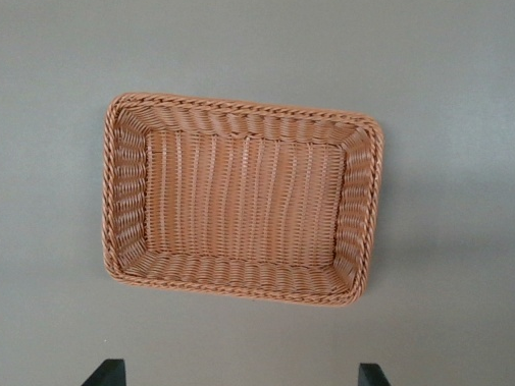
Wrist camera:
I'm curious how wide the brown wicker basket at 244,107 is. Tell me briefly.
24.4 cm wide.
Length of the brown wicker basket at 244,107? Answer in a sentence.
I'd say 34.5 cm.
Can you tell how far the brown wicker basket at 244,107 is from the camera? Tell me briefly.
Looks like 47.9 cm.
